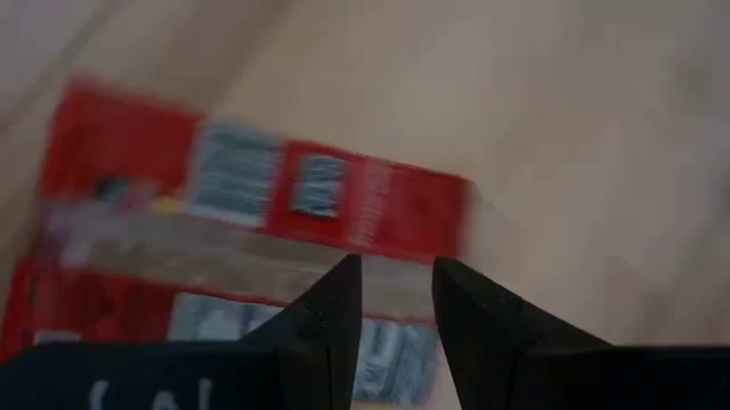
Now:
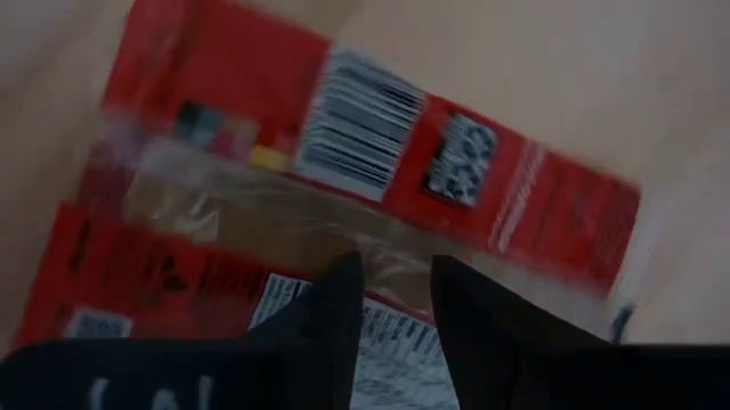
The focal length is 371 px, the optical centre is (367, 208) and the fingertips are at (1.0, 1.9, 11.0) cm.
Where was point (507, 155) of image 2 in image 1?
[353, 174]
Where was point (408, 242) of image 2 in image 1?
[286, 253]
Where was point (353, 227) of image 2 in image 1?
[239, 248]
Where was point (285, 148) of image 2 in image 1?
[180, 196]
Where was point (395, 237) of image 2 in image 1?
[274, 251]
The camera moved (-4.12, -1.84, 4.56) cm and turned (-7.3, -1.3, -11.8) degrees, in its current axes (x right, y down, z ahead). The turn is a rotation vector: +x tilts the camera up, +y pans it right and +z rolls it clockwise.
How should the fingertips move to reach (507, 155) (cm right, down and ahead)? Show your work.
In image 1: (353, 174)
Lens distortion: small
Without the rotation = (353, 174) rotated by (7.3, 1.3, 11.8) degrees = (373, 125)
Shift in x = 373 - 507 = -134 px
Pixels from centre = 373 - 367 = 6 px
Depth = (focal length * move right - pixels from centre * move ahead) / shift = (371 * (-4.12) - 6 * 4.56) / (-134) = (-1528.52 - 27.36) / (-134) = -1555.88 / (-134) = 11.6 cm
Right of the camera = (x - centre x) * depth / focal length = (507 - 367) * 11.6 / 371 = 4.4 cm
Down from the camera = (y - centre y) * depth / focal length = (155 - 208) * 11.6 / 371 = -1.7 cm
From the fingertips = (right, down, depth) - fingertips = (4.4, -1.7, 11.6) - (1.0, 1.9, 11.0) = (3.4, -3.6, 0.6) cm
If I closed now, would that point be between the fingertips? no
